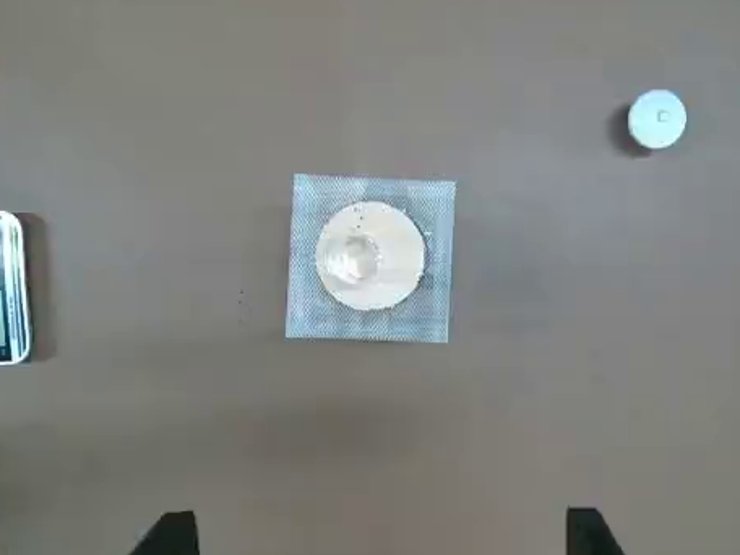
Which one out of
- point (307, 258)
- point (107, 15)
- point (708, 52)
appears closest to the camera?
point (307, 258)

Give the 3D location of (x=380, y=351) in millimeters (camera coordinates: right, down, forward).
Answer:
(11, 72, 610)

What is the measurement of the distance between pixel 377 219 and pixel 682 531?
1.412 feet

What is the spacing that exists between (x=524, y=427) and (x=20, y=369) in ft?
1.656

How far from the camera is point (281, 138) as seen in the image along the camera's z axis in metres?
0.613

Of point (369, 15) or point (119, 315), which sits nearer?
point (369, 15)

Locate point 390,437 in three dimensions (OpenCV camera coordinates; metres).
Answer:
(0.021, 0.157, 0.612)

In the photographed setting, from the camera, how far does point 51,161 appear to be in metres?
0.640

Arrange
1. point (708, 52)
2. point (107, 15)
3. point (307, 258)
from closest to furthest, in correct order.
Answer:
point (307, 258) < point (708, 52) < point (107, 15)

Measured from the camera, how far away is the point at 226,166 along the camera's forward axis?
0.621 metres

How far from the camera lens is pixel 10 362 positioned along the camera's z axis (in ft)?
2.067

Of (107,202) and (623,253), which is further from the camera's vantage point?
(107,202)

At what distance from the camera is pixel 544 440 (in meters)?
0.595

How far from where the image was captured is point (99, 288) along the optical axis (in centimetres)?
64.0

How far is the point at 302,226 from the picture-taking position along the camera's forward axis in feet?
1.615

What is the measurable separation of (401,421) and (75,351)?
0.331 meters

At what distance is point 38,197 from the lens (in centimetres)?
64.3

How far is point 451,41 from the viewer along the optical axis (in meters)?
0.591

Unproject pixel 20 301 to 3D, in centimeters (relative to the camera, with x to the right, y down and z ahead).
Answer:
(-33.3, 2.3, 62.6)

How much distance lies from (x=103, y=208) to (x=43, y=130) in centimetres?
9.5

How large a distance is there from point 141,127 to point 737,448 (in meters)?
0.655

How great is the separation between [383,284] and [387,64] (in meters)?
0.240

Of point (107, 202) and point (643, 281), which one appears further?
point (107, 202)
